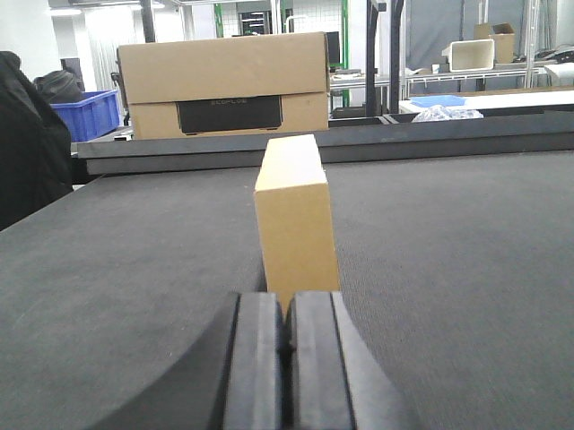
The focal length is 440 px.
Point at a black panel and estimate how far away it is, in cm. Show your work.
Pixel: (230, 114)
Opposite edges: (178, 118), (280, 111)
Apparent span = √((280 - 178)² + (118 - 111)²) = 102 px
True span ≈ 24.2 cm
Distance from the camera = focal length · true span / apparent span = 440 · 24.2 / 102 = 104.4 cm
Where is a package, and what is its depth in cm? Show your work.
Pixel: (296, 216)
Opposite edges: (258, 228), (332, 219)
Apparent span = √((332 - 258)² + (228 - 219)²) = 75 px
True span ≈ 5.2 cm
Distance from the camera = focal length · true span / apparent span = 440 · 5.2 / 75 = 30.5 cm
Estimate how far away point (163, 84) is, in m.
1.030
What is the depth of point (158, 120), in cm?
105.6
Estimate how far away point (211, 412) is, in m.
0.072
